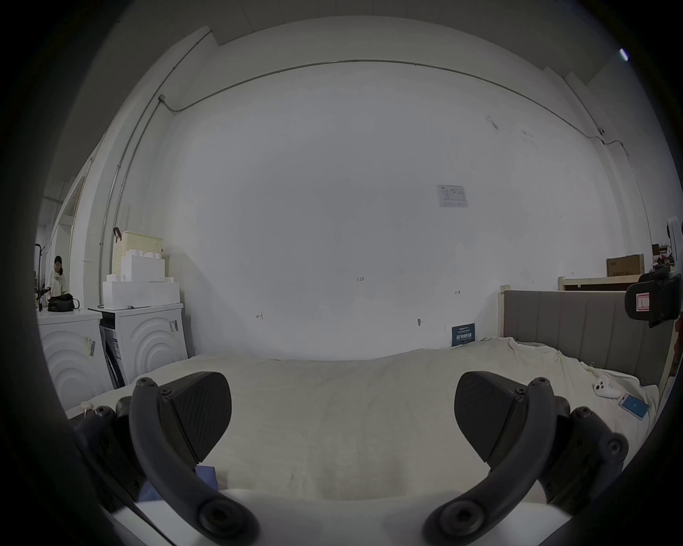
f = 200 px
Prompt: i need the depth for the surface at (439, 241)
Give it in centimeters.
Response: About 115.0 cm.

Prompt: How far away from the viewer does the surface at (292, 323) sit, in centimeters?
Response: Somewhere near 117.1 cm.

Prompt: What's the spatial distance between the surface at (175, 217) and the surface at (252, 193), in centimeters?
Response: About 79.6 cm.

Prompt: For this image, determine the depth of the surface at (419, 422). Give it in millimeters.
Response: 456 mm or so.

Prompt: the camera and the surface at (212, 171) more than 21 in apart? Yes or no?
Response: yes

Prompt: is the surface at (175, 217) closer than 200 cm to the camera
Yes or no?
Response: yes

